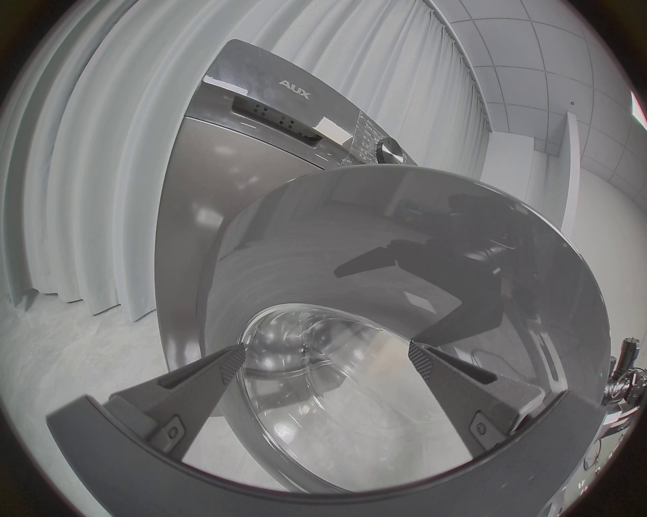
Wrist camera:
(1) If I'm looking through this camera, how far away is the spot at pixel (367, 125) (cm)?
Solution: The depth is 23.6 centimetres.
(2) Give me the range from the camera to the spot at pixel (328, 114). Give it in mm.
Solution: Maybe 197 millimetres.
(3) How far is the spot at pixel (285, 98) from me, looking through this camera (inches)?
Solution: That's 6.4 inches.
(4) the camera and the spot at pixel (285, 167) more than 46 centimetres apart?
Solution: no
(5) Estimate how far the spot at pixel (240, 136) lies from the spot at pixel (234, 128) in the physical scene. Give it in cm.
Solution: roughly 1.3 centimetres
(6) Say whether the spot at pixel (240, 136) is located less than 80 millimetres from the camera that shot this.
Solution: no
